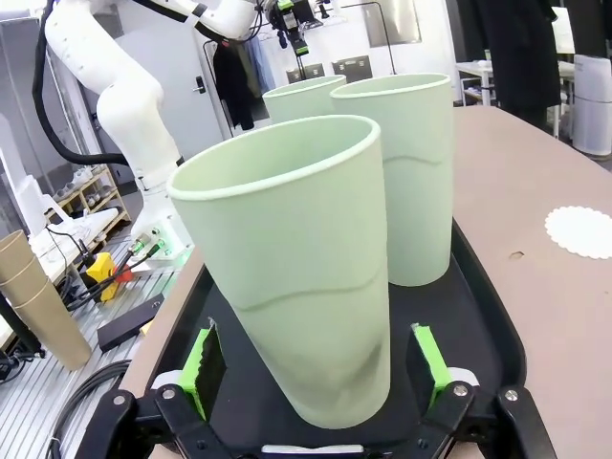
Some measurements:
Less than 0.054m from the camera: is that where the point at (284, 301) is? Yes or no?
No
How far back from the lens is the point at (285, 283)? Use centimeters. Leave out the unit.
11.8
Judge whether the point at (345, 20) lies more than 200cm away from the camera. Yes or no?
Yes
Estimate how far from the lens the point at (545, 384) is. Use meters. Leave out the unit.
0.169
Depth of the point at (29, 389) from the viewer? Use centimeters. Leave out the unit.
44.3
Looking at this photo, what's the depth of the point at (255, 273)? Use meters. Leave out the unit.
0.117
